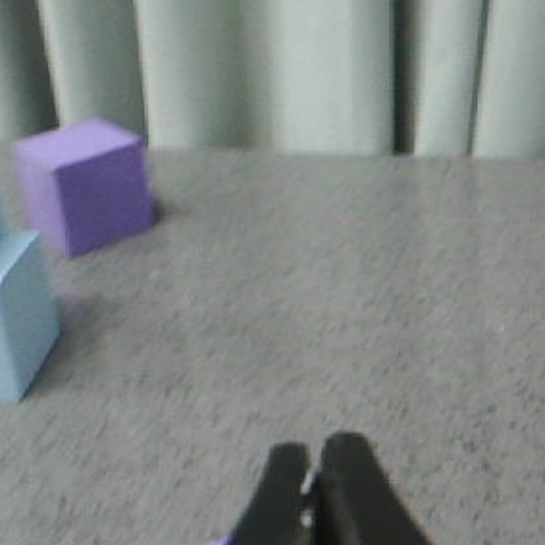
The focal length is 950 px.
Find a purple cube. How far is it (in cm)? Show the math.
Location: (83, 181)
Edges: (23, 204), (145, 170)
Apparent size = sqrt((145 - 23)^2 + (204 - 170)^2) = 127 px
True size: about 8.2 cm
Distance = focal length * true size / apparent size = 950 * 8.2 / 127 = 61.3 cm
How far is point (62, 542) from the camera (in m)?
0.37
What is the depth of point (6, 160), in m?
0.74
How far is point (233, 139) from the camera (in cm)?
76.3
